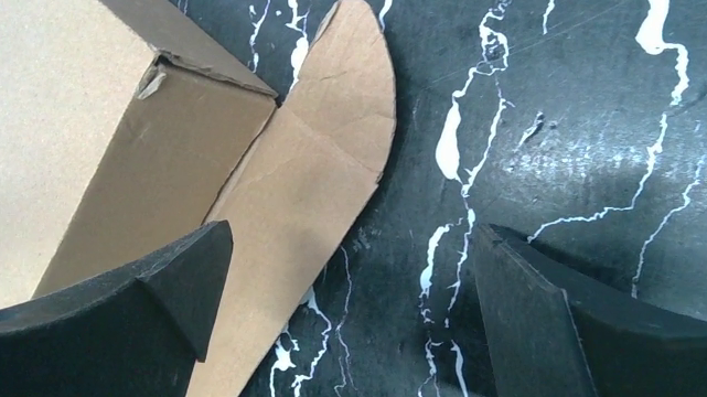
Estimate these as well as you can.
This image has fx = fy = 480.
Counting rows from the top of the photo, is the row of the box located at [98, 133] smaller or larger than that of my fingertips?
Smaller

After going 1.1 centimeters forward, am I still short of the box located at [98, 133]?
Yes

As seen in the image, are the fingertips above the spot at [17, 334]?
Yes

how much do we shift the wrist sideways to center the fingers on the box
8.0 centimeters to the left

